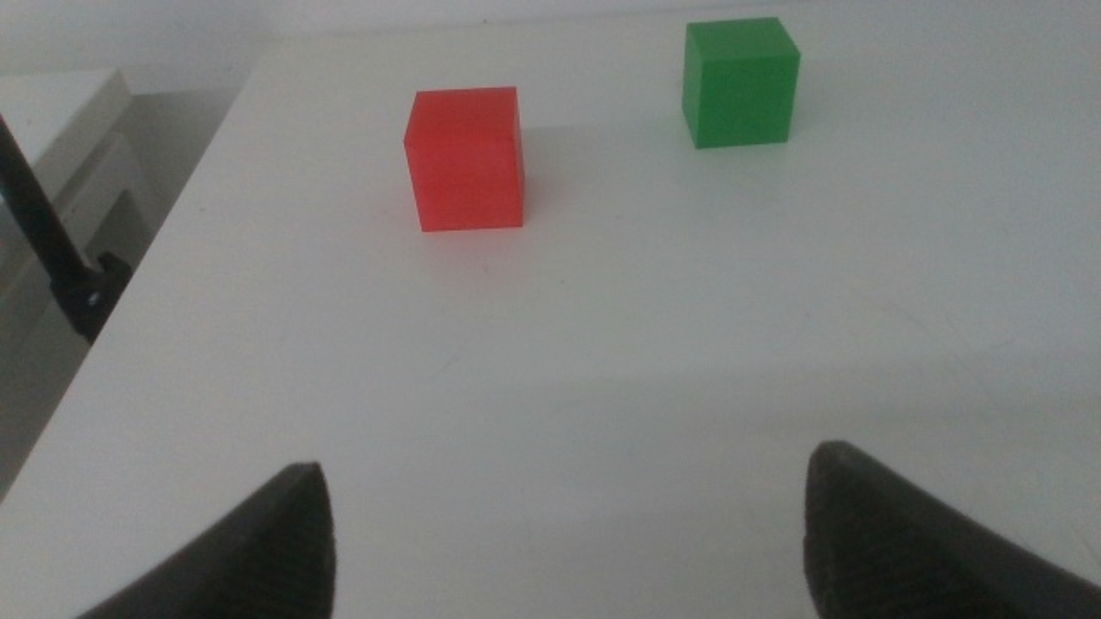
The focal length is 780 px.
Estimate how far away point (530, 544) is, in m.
0.25
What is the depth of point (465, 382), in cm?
30.2
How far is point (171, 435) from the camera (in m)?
0.29
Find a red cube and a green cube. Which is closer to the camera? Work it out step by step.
Red cube: pixel (465, 153), depth ~ 35.1 cm
Green cube: pixel (740, 52), depth ~ 39.8 cm
Compare the depths: 35.1 < 39.8
Closer: red cube
